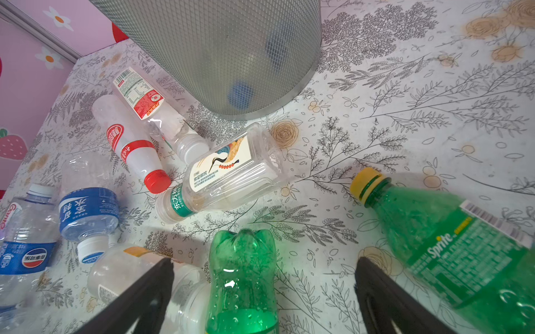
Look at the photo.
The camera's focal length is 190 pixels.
If objects in the photo were listed from top to bottom, which of the green plastic bottle at pixel <465, 252> or the white-labelled bottle at pixel <129, 139> would come later?
the green plastic bottle
If detections are sorted by top-left-origin y in ascending order, which comes first, the white-labelled bottle at pixel <129, 139> or the green plastic bottle at pixel <465, 252>?
the white-labelled bottle
In the OpenGL convention, where the camera looks down the negative z axis, which object has a z value nearer to zero, the green plastic bottle at pixel <465, 252> or the white-labelled bottle at pixel <129, 139>?
the green plastic bottle
Trading the positions of the green plastic bottle at pixel <465, 252> and the white-labelled bottle at pixel <129, 139>, which of them, the white-labelled bottle at pixel <129, 139> or the green plastic bottle at pixel <465, 252>, moves to the right?
the white-labelled bottle
If the image were rotated a full 360 degrees, which side would the white-labelled bottle at pixel <129, 139> be on, left or right?
left
To bring the green plastic bottle at pixel <465, 252> to the middle of the view, should the viewport pan left or right?
right
